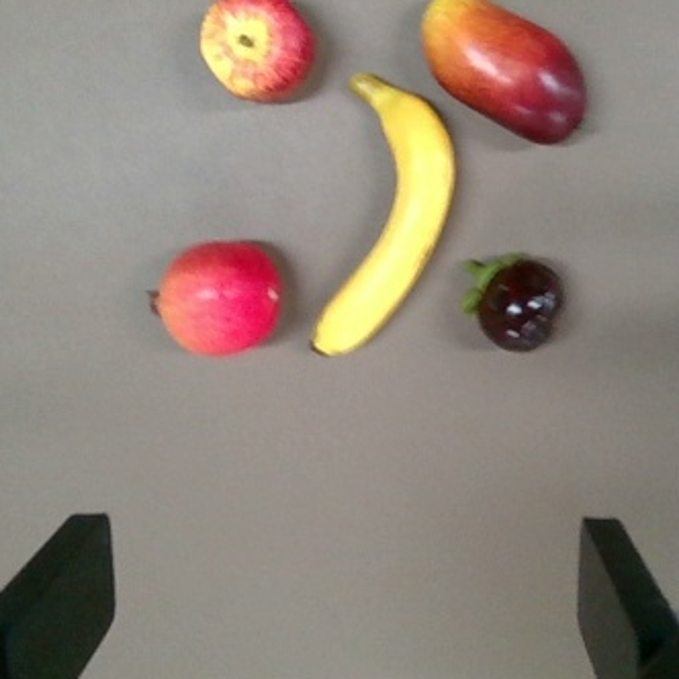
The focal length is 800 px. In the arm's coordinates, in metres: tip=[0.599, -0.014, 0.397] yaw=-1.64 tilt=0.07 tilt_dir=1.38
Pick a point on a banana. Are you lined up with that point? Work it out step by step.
Banana: at (381, 281)
Spot straight below the gripper: (422, 301)
Error right in the image ≈ -0.024 m
Error up in the image ≈ 0.019 m
Image right, in the arm's axes = (cos(yaw), sin(yaw)) = (cos(-1.64), sin(-1.64)) = (-0.069, -0.998)
Image up, in the arm's axes = (-sin(yaw), cos(yaw)) = (0.998, -0.069)
Move = error right × image right + error up × image up = -0.024 × (-0.069, -0.998) + 0.019 × (0.998, -0.069) = (0.021, 0.023) m
New position = tip + move = (0.599, -0.014) + (0.021, 0.023) = (0.620, 0.009) m
Distance to move = √(0.021² + 0.023²) = 0.031 m
Lined up (within 0.02 m)? 0.031 ≥ 0.02, so no
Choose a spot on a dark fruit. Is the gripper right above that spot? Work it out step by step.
Dark fruit: at (518, 295)
Spot straight below the gripper: (422, 301)
Error right in the image ≈ 0.063 m
Error up in the image ≈ 0.010 m
Image right, in the arm's axes = (cos(yaw), sin(yaw)) = (cos(-1.64), sin(-1.64)) = (-0.069, -0.998)
Image up, in the arm's axes = (-sin(yaw), cos(yaw)) = (0.998, -0.069)
Move = error right × image right + error up × image up = 0.063 × (-0.069, -0.998) + 0.010 × (0.998, -0.069) = (0.006, -0.064) m
New position = tip + move = (0.599, -0.014) + (0.006, -0.064) = (0.605, -0.078) m
Distance to move = √(0.006² + (-0.064)²) = 0.064 m
Lined up (within 0.02 m)? 0.064 ≥ 0.02, so no
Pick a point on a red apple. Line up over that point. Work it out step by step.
Red apple: at (217, 299)
Spot straight below the gripper: (422, 301)
Error right in the image ≈ -0.126 m
Error up in the image ≈ 0.011 m
Image right, in the arm's axes = (cos(yaw), sin(yaw)) = (cos(-1.64), sin(-1.64)) = (-0.069, -0.998)
Image up, in the arm's axes = (-sin(yaw), cos(yaw)) = (0.998, -0.069)
Move = error right × image right + error up × image up = -0.126 × (-0.069, -0.998) + 0.011 × (0.998, -0.069) = (0.020, 0.125) m
New position = tip + move = (0.599, -0.014) + (0.020, 0.125) = (0.619, 0.111) m
Distance to move = √(0.020² + 0.125²) = 0.127 m
Lined up already (within 0.02 m)? 0.127 ≥ 0.02, so no
